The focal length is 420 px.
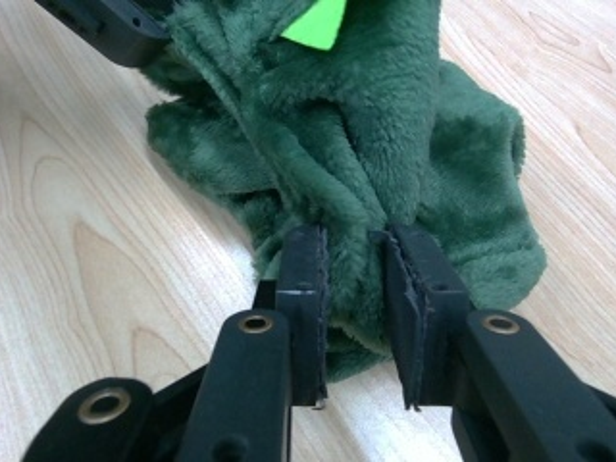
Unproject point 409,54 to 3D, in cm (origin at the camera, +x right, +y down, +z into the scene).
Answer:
(2.6, -4.5, 10.5)

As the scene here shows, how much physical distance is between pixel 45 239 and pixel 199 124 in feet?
0.265

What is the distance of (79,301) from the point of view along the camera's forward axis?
0.544 ft

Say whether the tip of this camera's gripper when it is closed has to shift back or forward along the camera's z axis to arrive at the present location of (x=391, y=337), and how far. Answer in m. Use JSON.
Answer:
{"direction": "back", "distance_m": 0.023}

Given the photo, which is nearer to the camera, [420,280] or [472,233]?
[420,280]

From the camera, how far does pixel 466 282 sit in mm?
104

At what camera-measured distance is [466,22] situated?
0.249 metres

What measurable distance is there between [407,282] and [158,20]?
0.138 m

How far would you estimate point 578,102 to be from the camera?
0.720 feet

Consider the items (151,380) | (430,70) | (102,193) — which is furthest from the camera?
(102,193)

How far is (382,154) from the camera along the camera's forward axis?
101mm

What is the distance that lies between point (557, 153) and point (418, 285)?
171 millimetres

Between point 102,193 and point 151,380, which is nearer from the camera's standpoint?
point 151,380

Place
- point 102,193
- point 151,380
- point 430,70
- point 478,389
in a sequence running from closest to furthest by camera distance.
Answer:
point 478,389, point 430,70, point 151,380, point 102,193

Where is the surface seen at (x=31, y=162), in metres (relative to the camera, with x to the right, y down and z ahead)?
(-0.128, -0.032, 0.196)

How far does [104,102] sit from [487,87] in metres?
0.201

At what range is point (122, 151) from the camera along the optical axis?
0.657 feet

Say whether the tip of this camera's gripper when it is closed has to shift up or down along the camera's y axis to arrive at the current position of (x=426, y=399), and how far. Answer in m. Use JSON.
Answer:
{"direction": "down", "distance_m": 0.024}

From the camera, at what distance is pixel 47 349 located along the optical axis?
15.7 centimetres

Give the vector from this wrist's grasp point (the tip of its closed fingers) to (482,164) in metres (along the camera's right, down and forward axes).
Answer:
(0.036, -0.025, 0.001)

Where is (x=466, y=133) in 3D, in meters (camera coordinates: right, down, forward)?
(0.044, -0.027, 0.116)

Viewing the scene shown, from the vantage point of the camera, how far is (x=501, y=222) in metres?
0.111

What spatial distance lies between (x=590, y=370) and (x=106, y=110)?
0.244m

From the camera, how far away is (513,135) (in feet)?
0.404

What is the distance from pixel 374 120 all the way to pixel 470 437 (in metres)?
0.070

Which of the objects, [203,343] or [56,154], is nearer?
[203,343]

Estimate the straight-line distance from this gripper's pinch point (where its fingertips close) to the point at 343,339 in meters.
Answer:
0.023
